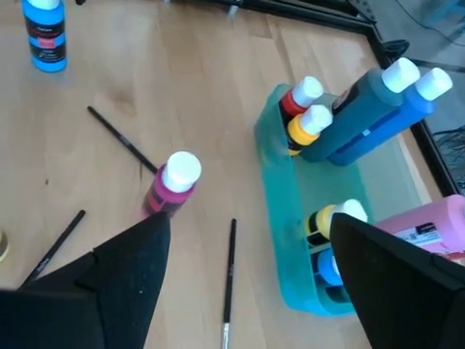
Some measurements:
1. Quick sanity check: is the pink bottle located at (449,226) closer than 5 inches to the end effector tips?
Nope.
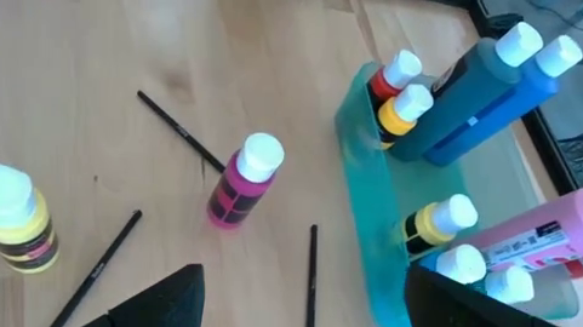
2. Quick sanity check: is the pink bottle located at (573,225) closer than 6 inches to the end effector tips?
Nope.
